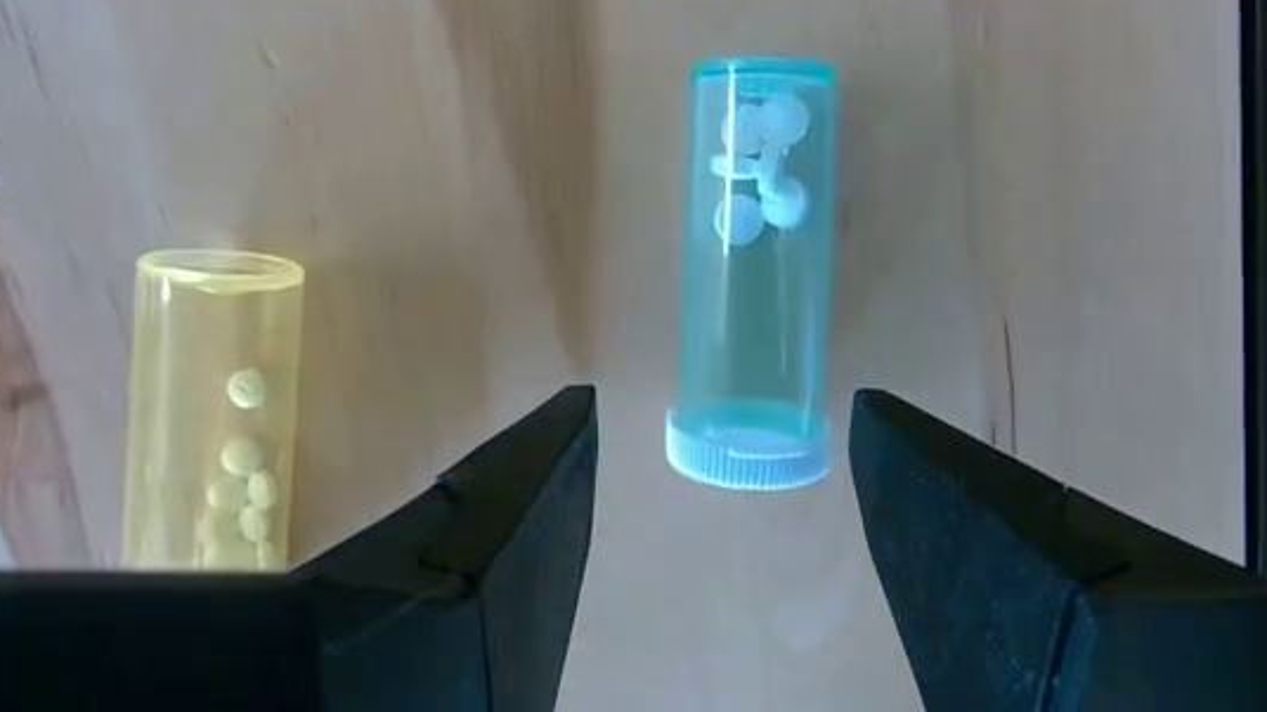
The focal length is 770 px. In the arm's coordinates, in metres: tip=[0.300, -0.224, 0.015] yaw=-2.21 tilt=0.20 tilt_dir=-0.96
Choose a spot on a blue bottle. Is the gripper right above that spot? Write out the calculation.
Blue bottle: at (757, 303)
Spot straight below the gripper: (740, 426)
Error right in the image: about 0.002 m
Error up in the image: about 0.017 m
Image right, in the arm's axes = (cos(yaw), sin(yaw)) = (cos(-2.21), sin(-2.21)) = (-0.597, -0.803)
Image up, in the arm's axes = (-sin(yaw), cos(yaw)) = (0.803, -0.597)
Move = error right * image right + error up * image up = 0.002 * (-0.597, -0.803) + 0.017 * (0.803, -0.597) = (0.012, -0.012) m
New position = tip + move = (0.300, -0.224) + (0.012, -0.012) = (0.312, -0.236) m
Length of the move = sqrt(0.012^2 + (-0.012)^2) = 0.017 m
Lined up (within 0.02 m)? 0.017 < 0.02, so yes
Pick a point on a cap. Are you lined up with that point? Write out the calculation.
Cap: at (750, 452)
Spot straight below the gripper: (740, 426)
Error right in the image: about 0.002 m
Error up in the image: about -0.004 m
Image right, in the arm's axes = (cos(yaw), sin(yaw)) = (cos(-2.21), sin(-2.21)) = (-0.597, -0.803)
Image up, in the arm's axes = (-sin(yaw), cos(yaw)) = (0.803, -0.597)
Move = error right * image right + error up * image up = 0.002 * (-0.597, -0.803) + (-0.004) * (0.803, -0.597) = (-0.004, 0.001) m
New position = tip + move = (0.300, -0.224) + (-0.004, 0.001) = (0.296, -0.223) m
Length of the move = sqrt((-0.004)^2 + 0.001^2) = 0.004 m
Lined up (within 0.02 m)? 0.004 < 0.02, so yes
